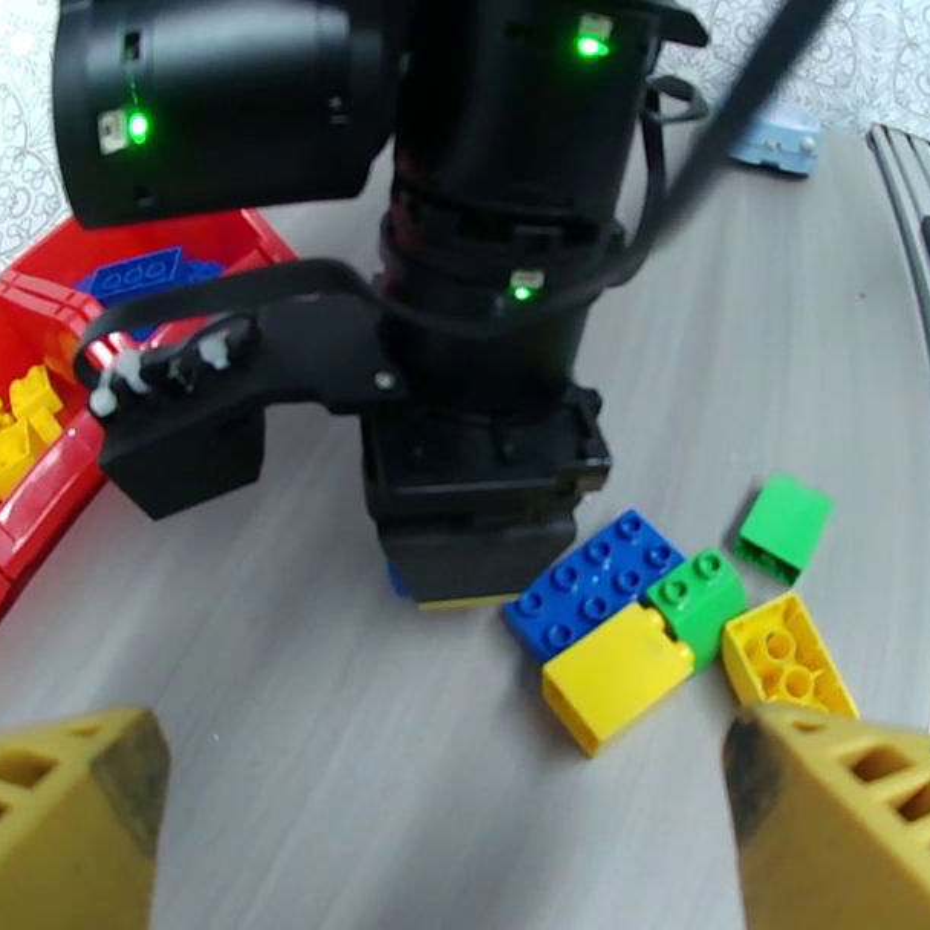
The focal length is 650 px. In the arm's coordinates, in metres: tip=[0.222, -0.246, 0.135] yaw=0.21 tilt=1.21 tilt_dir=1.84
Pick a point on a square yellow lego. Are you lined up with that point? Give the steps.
Square yellow lego: at (624, 666)
Going straight down, the gripper lands at: (496, 838)
Gap right in the picture ≈ 0.045 m
Gap up in the picture ≈ 0.049 m
Picture right, in the arm's axes = (cos(yaw), sin(yaw)) = (cos(0.21), sin(0.21)) = (0.978, 0.208)
Picture up, in the arm's axes = (-sin(yaw), cos(yaw)) = (-0.208, 0.978)
Move = gap right · picture right + gap up · picture up = 0.045 · (0.978, 0.208) + 0.049 · (-0.208, 0.978) = (0.034, 0.057) m
Goal = tip + move = (0.222, -0.246) + (0.034, 0.057) = (0.256, -0.189) m
Distance to move = √(0.034² + 0.057²) = 0.066 m
Lined up (within 0.02 m)? 0.066 ≥ 0.02, so no
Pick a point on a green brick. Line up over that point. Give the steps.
Green brick: at (701, 595)
Going straight down, the gripper lands at: (496, 838)
Gap right in the picture ≈ 0.076 m
Gap up in the picture ≈ 0.071 m
Picture right, in the arm's axes = (cos(yaw), sin(yaw)) = (cos(0.21), sin(0.21)) = (0.978, 0.208)
Picture up, in the arm's axes = (-sin(yaw), cos(yaw)) = (-0.208, 0.978)
Move = gap right · picture right + gap up · picture up = 0.076 · (0.978, 0.208) + 0.071 · (-0.208, 0.978) = (0.060, 0.085) m
Goal = tip + move = (0.222, -0.246) + (0.060, 0.085) = (0.282, -0.161) m
Distance to move = √(0.060² + 0.085²) = 0.104 m
Lined up before moving (within 0.02 m)? 0.104 ≥ 0.02, so no
